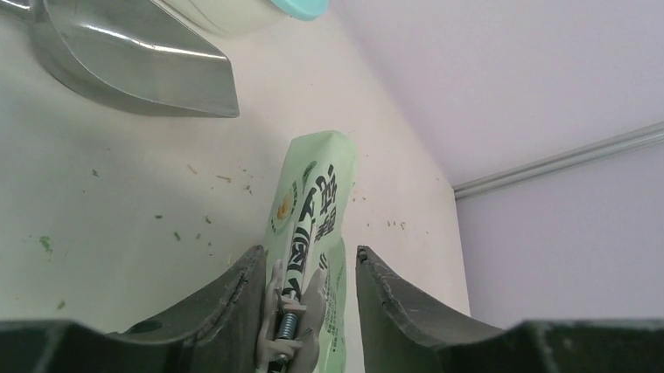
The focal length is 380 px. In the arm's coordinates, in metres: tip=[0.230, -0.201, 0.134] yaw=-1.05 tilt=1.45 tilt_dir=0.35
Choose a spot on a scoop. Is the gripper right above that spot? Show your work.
Scoop: pixel (115, 48)
Going straight down, the gripper lands at: (302, 257)
Gap right in the image ≈ -0.055 m
Gap up in the image ≈ 0.151 m
Image right, in the arm's axes = (cos(yaw), sin(yaw)) = (cos(-1.05), sin(-1.05)) = (0.498, -0.867)
Image up, in the arm's axes = (-sin(yaw), cos(yaw)) = (0.867, 0.498)
Move = gap right · image right + gap up · image up = -0.055 · (0.498, -0.867) + 0.151 · (0.867, 0.498) = (0.104, 0.123) m
Goal = tip + move = (0.230, -0.201) + (0.104, 0.123) = (0.334, -0.078) m
Length of the move = √(0.104² + 0.123²) = 0.161 m
Lined up (within 0.02 m)? 0.161 ≥ 0.02, so no
